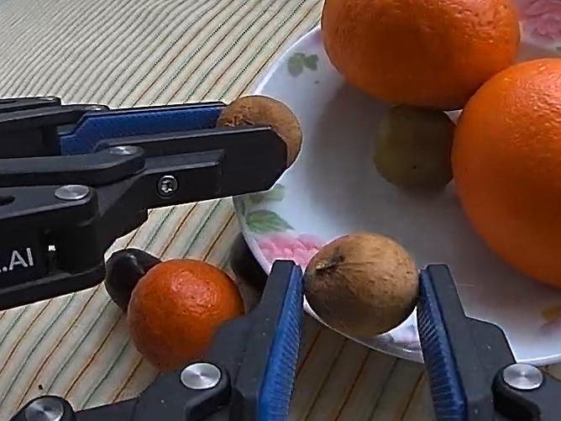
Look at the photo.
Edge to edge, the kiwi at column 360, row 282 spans 26 mm.
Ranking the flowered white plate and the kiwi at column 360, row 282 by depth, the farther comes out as the flowered white plate.
